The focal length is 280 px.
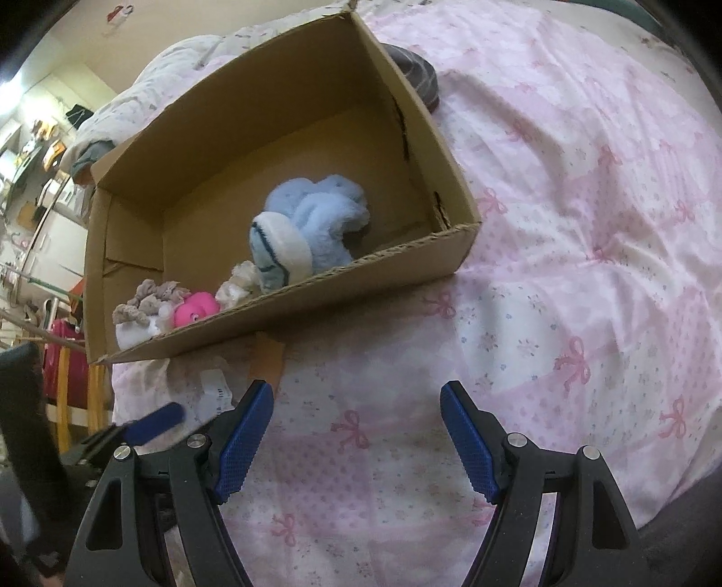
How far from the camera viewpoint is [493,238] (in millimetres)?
163

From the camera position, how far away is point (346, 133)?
204 millimetres

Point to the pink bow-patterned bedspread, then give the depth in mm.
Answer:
[586,271], 134 mm

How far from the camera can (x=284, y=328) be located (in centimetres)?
18.0

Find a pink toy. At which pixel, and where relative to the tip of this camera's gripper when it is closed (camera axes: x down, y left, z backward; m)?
(193, 309), offset (-0.039, 0.133, -0.065)

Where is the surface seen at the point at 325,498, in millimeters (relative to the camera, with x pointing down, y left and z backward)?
(114, 21, -142)

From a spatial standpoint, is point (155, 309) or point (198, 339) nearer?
point (198, 339)

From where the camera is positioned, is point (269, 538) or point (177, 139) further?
point (177, 139)

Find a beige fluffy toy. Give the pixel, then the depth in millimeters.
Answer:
(148,300), 190 millimeters

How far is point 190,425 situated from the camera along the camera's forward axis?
18.7 centimetres

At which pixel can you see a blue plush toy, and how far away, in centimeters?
[312, 225], 14.5 centimeters

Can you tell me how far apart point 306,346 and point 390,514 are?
0.115 metres

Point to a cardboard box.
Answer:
(456,253)

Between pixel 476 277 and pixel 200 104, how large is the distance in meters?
0.245

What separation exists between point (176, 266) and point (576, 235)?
0.362 m

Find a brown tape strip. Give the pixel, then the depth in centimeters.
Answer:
[266, 357], 16.6 centimeters

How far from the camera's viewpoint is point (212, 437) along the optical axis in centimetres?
7.5

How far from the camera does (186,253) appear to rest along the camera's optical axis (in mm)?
243

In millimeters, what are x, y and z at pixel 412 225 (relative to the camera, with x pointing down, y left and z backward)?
(-59, -36, -179)

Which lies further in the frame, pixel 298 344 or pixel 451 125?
pixel 451 125

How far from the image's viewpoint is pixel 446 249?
0.103 metres

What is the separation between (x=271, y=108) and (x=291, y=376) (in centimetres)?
21.8

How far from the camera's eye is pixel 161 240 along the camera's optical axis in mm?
254
